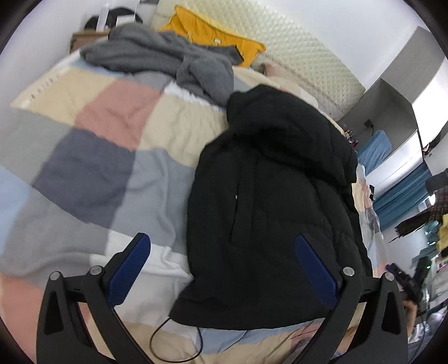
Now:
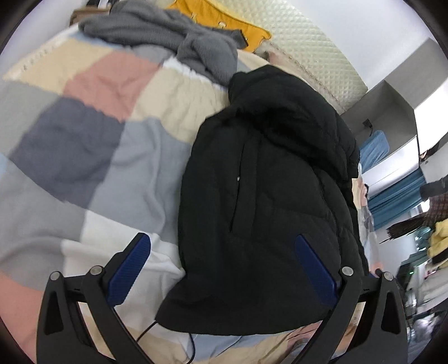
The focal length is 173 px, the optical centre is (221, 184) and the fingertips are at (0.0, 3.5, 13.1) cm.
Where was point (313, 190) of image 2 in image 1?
[307, 200]
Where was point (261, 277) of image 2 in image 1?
[259, 279]
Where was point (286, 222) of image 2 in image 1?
[280, 231]
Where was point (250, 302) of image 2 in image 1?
[249, 301]
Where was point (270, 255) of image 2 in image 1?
[266, 261]
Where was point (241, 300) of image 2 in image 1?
[241, 299]
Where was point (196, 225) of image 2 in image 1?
[201, 238]
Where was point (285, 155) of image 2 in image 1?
[281, 169]
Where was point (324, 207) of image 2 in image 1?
[319, 215]
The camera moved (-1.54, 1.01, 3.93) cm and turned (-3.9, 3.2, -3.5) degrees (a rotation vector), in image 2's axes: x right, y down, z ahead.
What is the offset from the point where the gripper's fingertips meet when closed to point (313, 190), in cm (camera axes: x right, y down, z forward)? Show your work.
In image 1: (307, 200)
Lens distortion: large, but it has little effect on this depth
Without the rotation = (307, 200) rotated by (3.9, -3.2, 3.5) degrees = (294, 193)
Shift in x = 294 - 313 = -19 px
Pixels from centre = 294 - 221 = 73 px
Depth = (focal length * move right - pixels from centre * move ahead) / shift = (173 * (-1.54) - 73 * 3.93) / (-19) = (-266.42 - 286.89) / (-19) = -553.31 / (-19) = 29.1 cm
Right of the camera ≈ 17.1 cm
Down from the camera ≈ 1.1 cm
From the fingertips = (right, down, depth) - fingertips = (17.1, 1.1, 29.1) - (0.0, 3.5, 13.1) = (17.1, -2.4, 16.0) cm
Between the fingers? no
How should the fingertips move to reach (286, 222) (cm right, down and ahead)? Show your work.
In image 1: (280, 231)
Lens distortion: small
Without the rotation = (280, 231) rotated by (3.9, -3.2, 3.5) degrees = (266, 221)
Shift in x = 266 - 286 = -20 px
Pixels from centre = 266 - 221 = 45 px
Depth = (focal length * move right - pixels from centre * move ahead) / shift = (173 * (-1.54) - 45 * 3.93) / (-20) = (-266.42 - 176.85) / (-20) = -443.27 / (-20) = 22.2 cm
Right of the camera ≈ 8.8 cm
Down from the camera ≈ 5.2 cm
From the fingertips = (right, down, depth) - fingertips = (8.8, 5.2, 22.2) - (0.0, 3.5, 13.1) = (8.8, 1.7, 9.1) cm
Between the fingers? no
